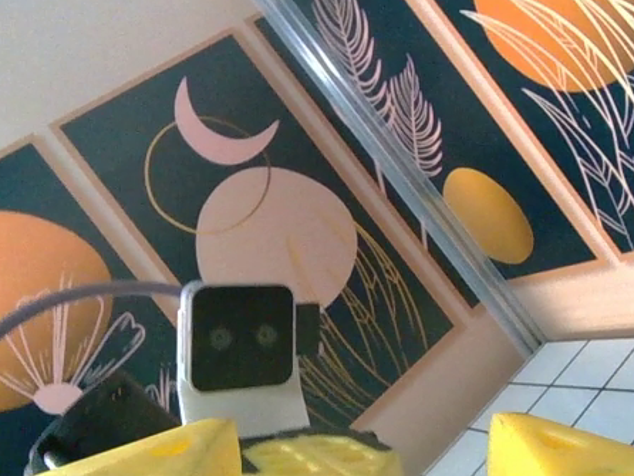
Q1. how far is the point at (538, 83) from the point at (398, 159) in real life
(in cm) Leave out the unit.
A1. 32.6

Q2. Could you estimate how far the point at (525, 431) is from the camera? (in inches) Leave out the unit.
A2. 3.1

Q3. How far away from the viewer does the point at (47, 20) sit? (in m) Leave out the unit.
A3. 0.845

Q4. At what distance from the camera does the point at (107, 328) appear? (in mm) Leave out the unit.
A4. 789

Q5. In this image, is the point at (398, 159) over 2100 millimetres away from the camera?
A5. no

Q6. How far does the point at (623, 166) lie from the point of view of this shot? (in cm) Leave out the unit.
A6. 60.8

